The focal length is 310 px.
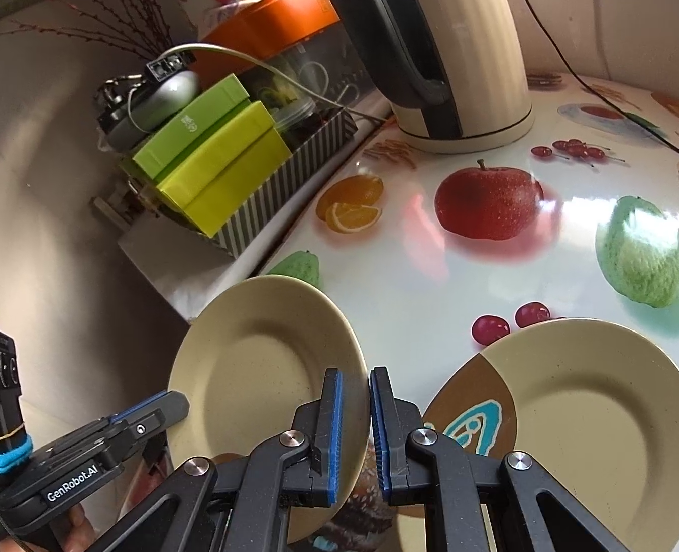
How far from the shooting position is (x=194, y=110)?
27.9 cm

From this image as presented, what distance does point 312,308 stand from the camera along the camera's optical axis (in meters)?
0.15

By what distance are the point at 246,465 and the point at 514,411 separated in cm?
11.1

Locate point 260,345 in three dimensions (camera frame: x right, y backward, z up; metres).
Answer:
(-0.044, -0.164, -0.038)

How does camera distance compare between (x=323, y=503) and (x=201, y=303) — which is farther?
(x=201, y=303)

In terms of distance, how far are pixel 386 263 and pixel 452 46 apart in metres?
0.17

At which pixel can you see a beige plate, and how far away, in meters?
(261, 382), 0.153 meters

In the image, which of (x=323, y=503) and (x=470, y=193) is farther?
(x=470, y=193)

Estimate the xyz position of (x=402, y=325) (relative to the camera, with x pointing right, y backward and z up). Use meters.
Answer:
(0.037, -0.175, -0.029)

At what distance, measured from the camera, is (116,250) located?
75.1 centimetres

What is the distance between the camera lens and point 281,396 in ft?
0.47

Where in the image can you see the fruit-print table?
(452, 287)

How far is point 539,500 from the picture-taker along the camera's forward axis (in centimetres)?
4.6

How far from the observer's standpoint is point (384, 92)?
0.18m

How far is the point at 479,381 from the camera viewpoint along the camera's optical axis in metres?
0.12

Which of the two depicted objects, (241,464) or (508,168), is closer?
(241,464)

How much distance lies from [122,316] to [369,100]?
2.993ft

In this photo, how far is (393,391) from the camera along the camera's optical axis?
0.15 m

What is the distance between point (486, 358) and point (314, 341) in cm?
8.1
